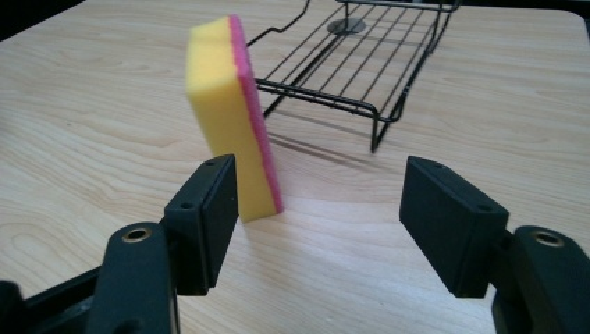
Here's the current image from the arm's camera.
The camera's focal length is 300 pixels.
Question: How long does the sponge at [227, 110] measure from end to end?
Answer: 12.1 cm

Question: Is the breadth of the sponge at [227, 110] smaller than 6.7 cm? Answer yes or no.
Answer: yes

Question: What distance separates the basket at [362, 63] from the camera?
Answer: 32.4 cm

Question: How much distance separates the camera from the sponge at [227, 110]?
Answer: 13.9 cm

